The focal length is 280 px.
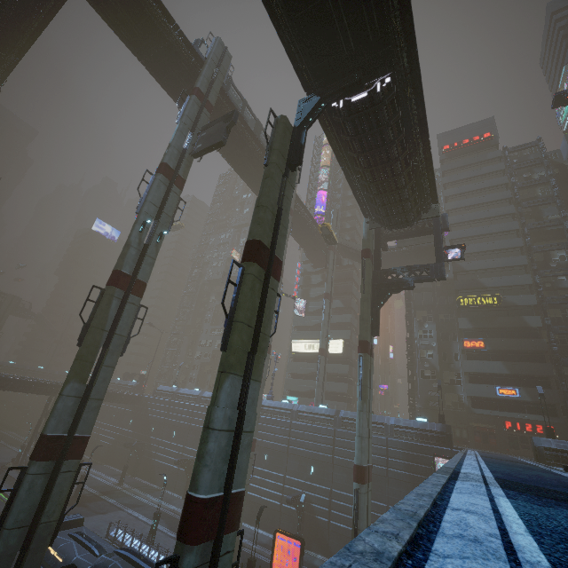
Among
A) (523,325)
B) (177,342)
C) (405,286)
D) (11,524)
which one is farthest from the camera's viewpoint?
(177,342)

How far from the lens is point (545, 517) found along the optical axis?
136 inches

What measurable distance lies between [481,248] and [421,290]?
10500 mm

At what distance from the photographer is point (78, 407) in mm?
14859

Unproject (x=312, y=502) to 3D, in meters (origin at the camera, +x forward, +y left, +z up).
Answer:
(31.78, -3.23, -24.48)

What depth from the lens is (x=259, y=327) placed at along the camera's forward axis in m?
11.2

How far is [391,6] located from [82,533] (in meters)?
32.1

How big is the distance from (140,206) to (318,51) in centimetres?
1400

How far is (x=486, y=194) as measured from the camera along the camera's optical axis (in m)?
46.4

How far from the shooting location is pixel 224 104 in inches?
1195

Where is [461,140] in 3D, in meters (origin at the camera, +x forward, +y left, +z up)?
(52.69, -33.01, 26.59)

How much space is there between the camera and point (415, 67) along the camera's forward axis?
48.5ft

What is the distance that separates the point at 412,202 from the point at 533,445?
82.5ft

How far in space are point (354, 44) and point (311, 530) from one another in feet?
138

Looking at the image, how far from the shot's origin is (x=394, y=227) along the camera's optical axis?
2352 centimetres

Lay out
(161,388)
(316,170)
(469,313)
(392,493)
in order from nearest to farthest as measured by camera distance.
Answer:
(392,493)
(469,313)
(161,388)
(316,170)

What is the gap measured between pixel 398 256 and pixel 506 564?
4753 centimetres

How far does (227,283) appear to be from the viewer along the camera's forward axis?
10.5m

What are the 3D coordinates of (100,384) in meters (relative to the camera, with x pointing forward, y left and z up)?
(15.86, 10.23, -5.63)

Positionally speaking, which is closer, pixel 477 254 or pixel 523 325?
pixel 523 325

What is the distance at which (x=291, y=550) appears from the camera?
2948 centimetres

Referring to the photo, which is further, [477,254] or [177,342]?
[177,342]

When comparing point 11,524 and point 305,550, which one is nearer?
point 11,524
